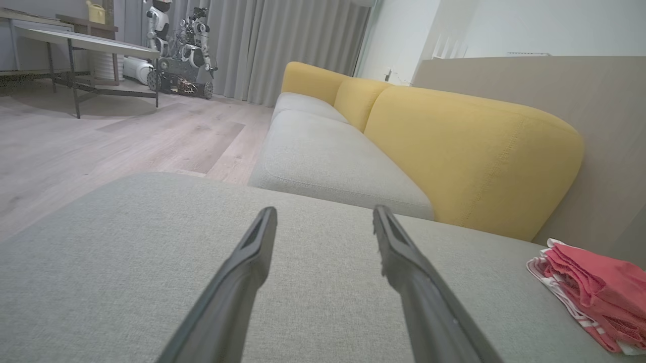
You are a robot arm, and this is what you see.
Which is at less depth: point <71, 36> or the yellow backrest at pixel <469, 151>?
yellow backrest at pixel <469, 151>

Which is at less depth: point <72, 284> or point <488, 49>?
point <72, 284>

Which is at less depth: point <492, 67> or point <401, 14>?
point <492, 67>

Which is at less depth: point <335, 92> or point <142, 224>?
point <142, 224>

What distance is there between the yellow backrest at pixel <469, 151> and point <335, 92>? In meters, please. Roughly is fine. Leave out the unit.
2.3

